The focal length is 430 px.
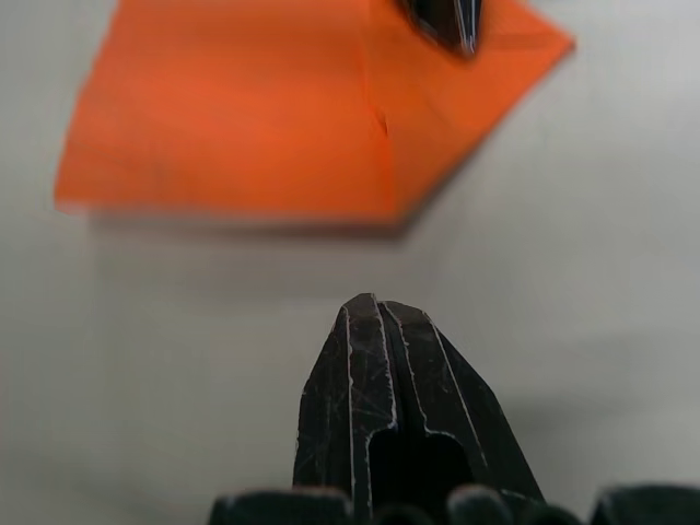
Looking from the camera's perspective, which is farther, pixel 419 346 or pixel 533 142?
pixel 533 142

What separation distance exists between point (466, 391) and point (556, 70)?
132 millimetres

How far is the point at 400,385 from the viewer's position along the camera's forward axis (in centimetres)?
6.5

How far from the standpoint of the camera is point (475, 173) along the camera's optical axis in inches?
5.10

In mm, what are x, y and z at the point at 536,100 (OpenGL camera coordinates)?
(63, 54, -143)

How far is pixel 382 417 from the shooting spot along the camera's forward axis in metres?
0.06

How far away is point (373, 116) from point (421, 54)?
33 mm

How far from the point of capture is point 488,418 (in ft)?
0.20

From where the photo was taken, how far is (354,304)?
79 mm

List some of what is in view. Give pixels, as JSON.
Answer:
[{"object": "point", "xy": [242, 120]}, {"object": "paper", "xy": [328, 142]}]

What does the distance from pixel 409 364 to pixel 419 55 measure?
0.11m

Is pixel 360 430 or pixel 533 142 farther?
pixel 533 142

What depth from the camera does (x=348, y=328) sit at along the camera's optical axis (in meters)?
0.07

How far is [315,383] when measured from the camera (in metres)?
0.07

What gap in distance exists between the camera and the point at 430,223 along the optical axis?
121mm

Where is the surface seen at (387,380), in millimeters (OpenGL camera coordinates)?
(6, -18, -64)

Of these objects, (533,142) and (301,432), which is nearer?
(301,432)
